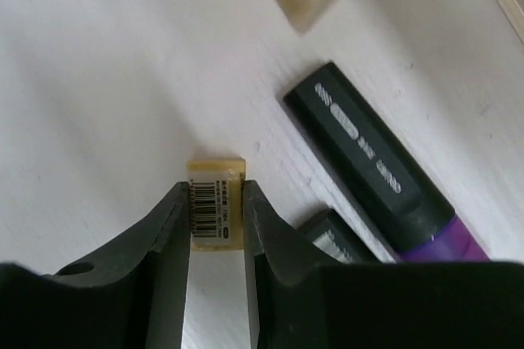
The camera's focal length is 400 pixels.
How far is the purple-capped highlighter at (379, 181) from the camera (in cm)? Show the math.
Real size ≈ 2.7 cm
Edge pixels: (353, 202), (411, 156)
Size in the image = √((411 - 353)² + (202 - 156)²) = 74 px
Depth = focal length · real size / size in the image = 400 · 2.7 / 74 = 14.6 cm
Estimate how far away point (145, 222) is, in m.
0.102
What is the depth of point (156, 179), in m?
0.156
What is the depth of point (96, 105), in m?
0.155
